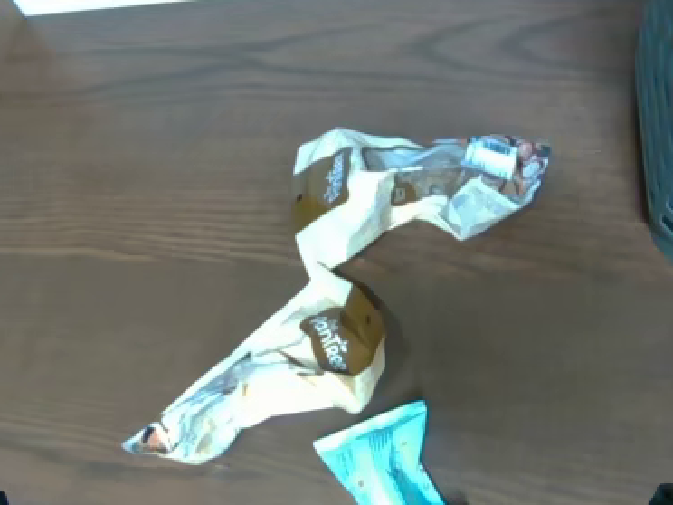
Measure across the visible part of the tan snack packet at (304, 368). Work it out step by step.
Actual size ~ 17.5 cm
Opposite edges: (205, 461), (372, 306)
Apparent size = sqrt((372 - 205)**2 + (461 - 306)**2) = 228 px
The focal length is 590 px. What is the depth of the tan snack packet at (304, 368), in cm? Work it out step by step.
Distance = focal length * actual size / apparent size = 590 * 17.5 / 228 = 45.3 cm
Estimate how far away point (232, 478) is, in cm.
46.2
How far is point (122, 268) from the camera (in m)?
0.567
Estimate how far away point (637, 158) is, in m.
0.484
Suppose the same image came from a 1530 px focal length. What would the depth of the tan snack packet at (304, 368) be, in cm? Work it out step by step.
Distance = focal length * actual size / apparent size = 1530 * 17.5 / 228 = 117.4 cm
